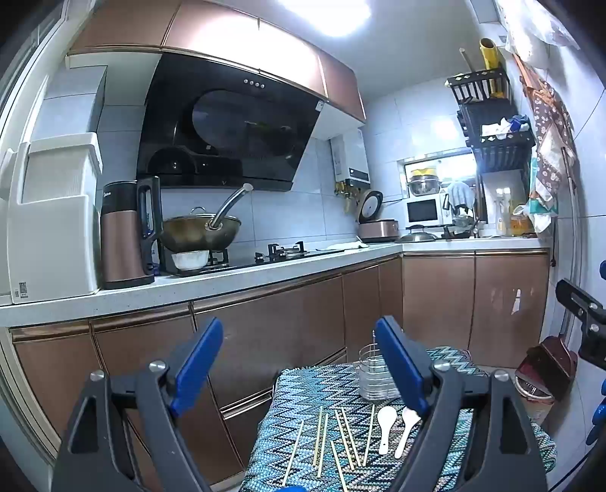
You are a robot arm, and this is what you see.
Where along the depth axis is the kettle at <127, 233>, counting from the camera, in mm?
434
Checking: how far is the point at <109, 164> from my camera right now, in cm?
78.1
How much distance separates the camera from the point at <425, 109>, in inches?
57.7
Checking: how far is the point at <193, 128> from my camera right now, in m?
0.719
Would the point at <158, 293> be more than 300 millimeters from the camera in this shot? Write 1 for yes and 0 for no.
1
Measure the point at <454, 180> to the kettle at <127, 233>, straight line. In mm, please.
2010
